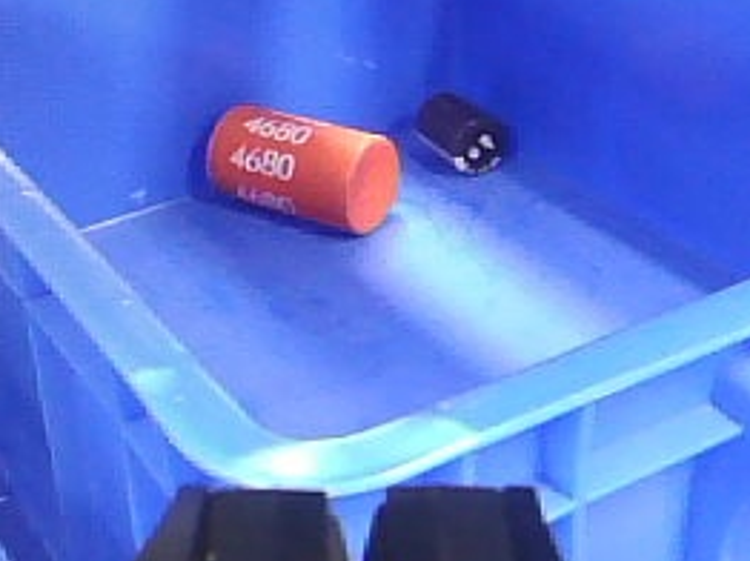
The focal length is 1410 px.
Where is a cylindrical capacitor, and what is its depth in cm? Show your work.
Pixel: (296, 167)
Endpoints: (209, 141), (397, 192)
Size in pixels = √((397 − 209)² + (192 − 141)²) = 195 px
Physical size ≈ 9.2 cm
Distance from the camera = focal length × physical size / size in pixels = 1410 × 9.2 / 195 = 66.5 cm
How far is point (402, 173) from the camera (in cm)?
67.6
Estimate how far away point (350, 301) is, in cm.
58.6
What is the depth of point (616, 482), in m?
0.266
